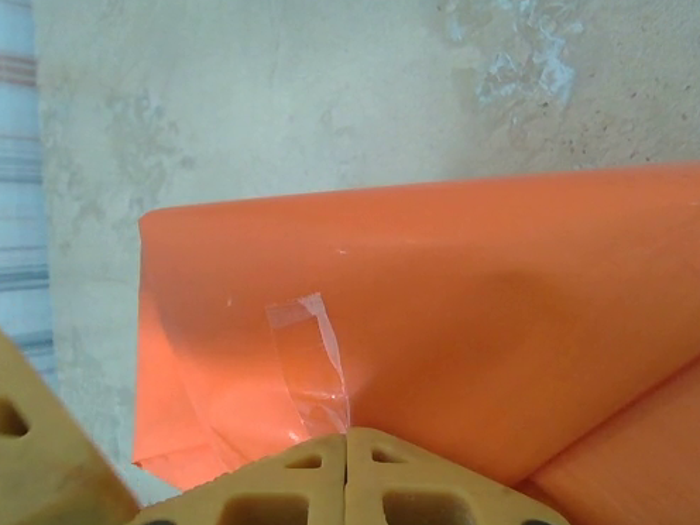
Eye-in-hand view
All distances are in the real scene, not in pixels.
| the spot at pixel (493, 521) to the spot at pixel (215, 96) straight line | 348 millimetres |
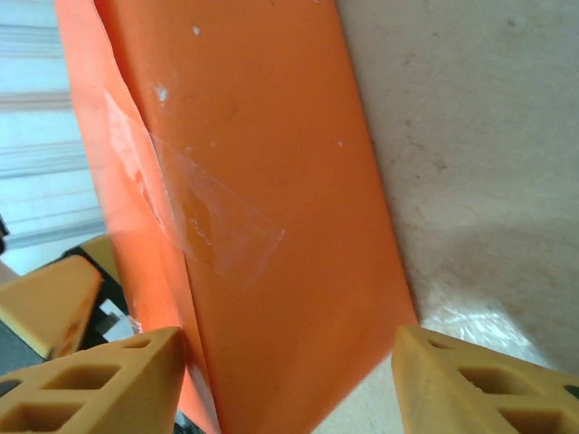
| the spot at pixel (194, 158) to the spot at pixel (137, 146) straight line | 15 millimetres |
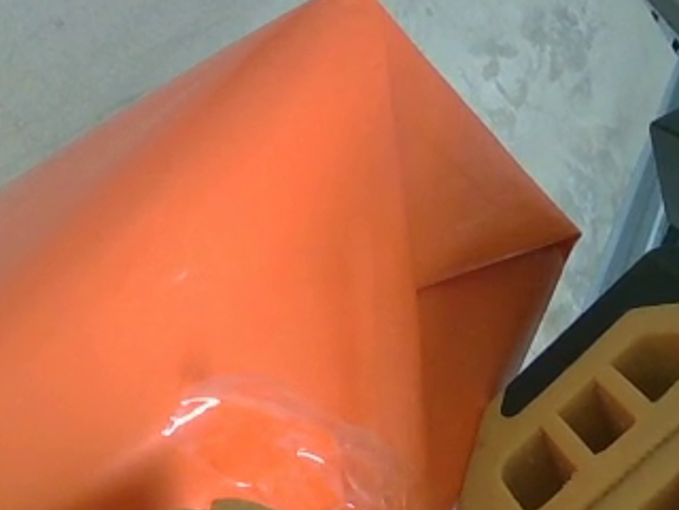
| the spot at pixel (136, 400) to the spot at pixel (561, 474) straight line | 72 millimetres |
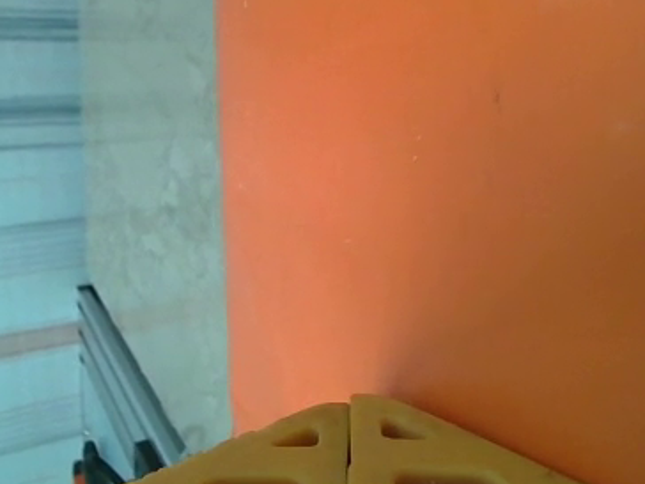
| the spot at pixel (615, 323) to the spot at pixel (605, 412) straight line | 9 millimetres |
